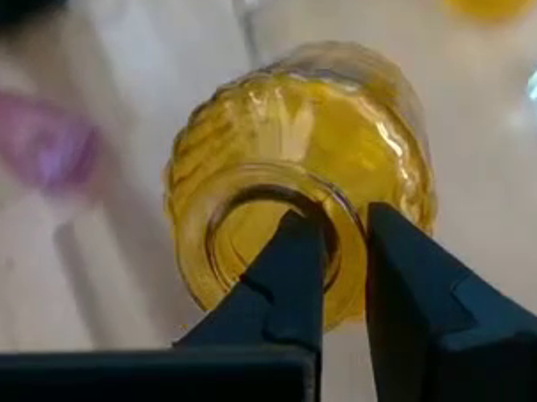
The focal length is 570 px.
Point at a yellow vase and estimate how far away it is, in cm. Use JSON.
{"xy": [305, 131], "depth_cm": 11.3}
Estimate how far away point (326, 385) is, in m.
0.395
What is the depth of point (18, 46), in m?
0.539
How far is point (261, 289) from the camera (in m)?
0.072
